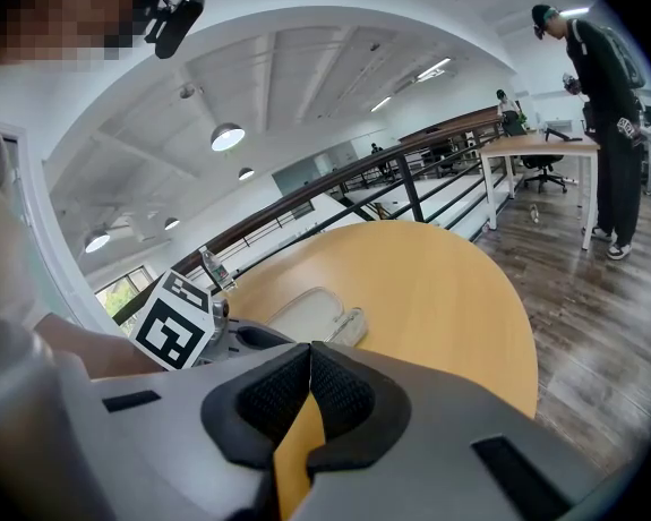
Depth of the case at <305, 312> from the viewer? approx. 312 millimetres
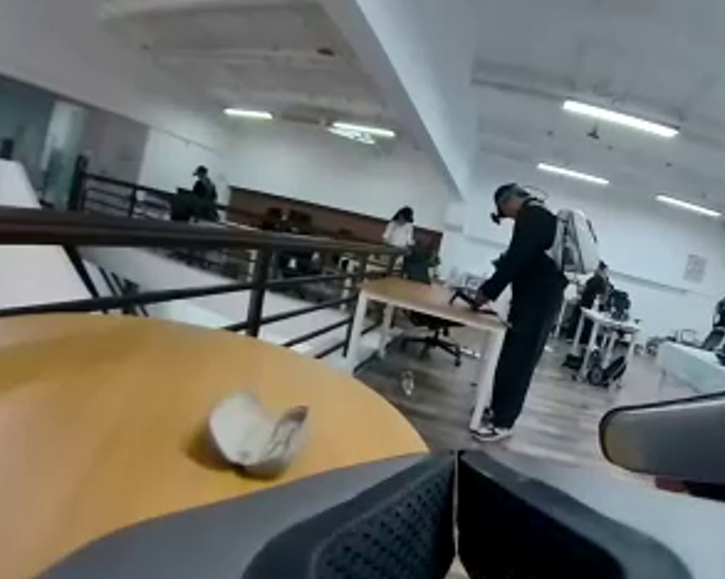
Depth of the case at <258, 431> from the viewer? approx. 600 millimetres
